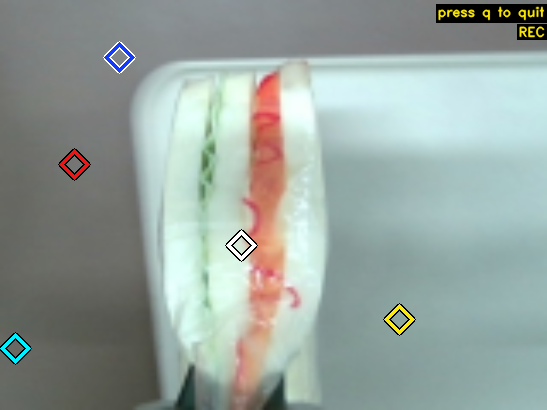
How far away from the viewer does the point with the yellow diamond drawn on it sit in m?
It's 0.349m away.
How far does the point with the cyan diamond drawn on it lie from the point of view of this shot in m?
Roughly 0.369m.
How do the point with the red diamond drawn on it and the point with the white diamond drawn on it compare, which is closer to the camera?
The point with the white diamond drawn on it is closer to the camera.
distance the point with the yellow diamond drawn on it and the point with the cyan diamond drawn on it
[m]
~0.266m
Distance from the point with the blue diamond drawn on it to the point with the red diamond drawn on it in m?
Just about 0.072m.
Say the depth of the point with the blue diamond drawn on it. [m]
The point with the blue diamond drawn on it sits about 0.315m away.
